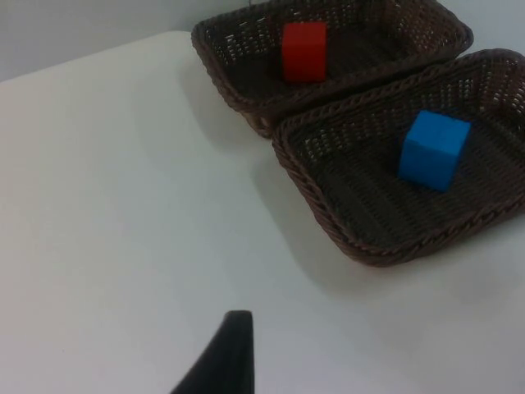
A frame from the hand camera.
**After a horizontal mirror of the image, is the red cube at (303, 38) found to the right or left of the blue cube at (432, 147)? Answer in JSON.**
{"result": "right"}

**If someone pokes the right side of the red cube at (303, 38) from the camera's perspective, does it slide farther or closer with respect to the blue cube at (432, 147)? Answer in JSON.**
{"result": "farther"}

